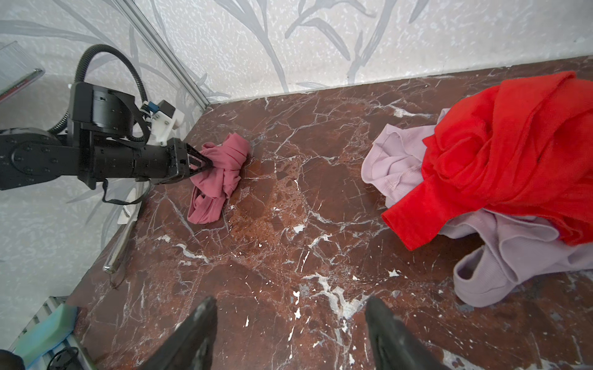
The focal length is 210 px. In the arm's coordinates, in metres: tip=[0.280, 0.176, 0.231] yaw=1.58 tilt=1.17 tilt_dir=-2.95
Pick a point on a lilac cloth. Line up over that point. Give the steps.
Lilac cloth: pixel (522, 251)
Where the gripper would land: (359, 339)
Offset right in the image ≈ 0.177 m
Offset up in the image ≈ 0.059 m
Image right, in the arm's axes = (cos(yaw), sin(yaw)) = (cos(1.58), sin(1.58)) = (-0.009, 1.000)
Image up, in the arm's axes = (-sin(yaw), cos(yaw)) = (-1.000, -0.009)
Move = offset right × image right + offset up × image up = 0.177 × (-0.009, 1.000) + 0.059 × (-1.000, -0.009) = (-0.061, 0.176) m
Target = tip + move = (0.280, 0.176) + (-0.061, 0.176) = (0.219, 0.352) m
Length of the move = √((-0.061)² + 0.176²) = 0.186 m
Lined up already (within 0.02 m)? 0.186 ≥ 0.02, so no
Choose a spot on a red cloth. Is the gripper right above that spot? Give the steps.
Red cloth: pixel (507, 161)
Where the gripper would land: (359, 339)
Offset right in the image ≈ 0.184 m
Offset up in the image ≈ 0.124 m
Image right, in the arm's axes = (cos(yaw), sin(yaw)) = (cos(1.58), sin(1.58)) = (-0.009, 1.000)
Image up, in the arm's axes = (-sin(yaw), cos(yaw)) = (-1.000, -0.009)
Move = offset right × image right + offset up × image up = 0.184 × (-0.009, 1.000) + 0.124 × (-1.000, -0.009) = (-0.126, 0.183) m
Target = tip + move = (0.280, 0.176) + (-0.126, 0.183) = (0.154, 0.359) m
Length of the move = √((-0.126)² + 0.183²) = 0.222 m
Lined up (within 0.02 m)? 0.222 ≥ 0.02, so no
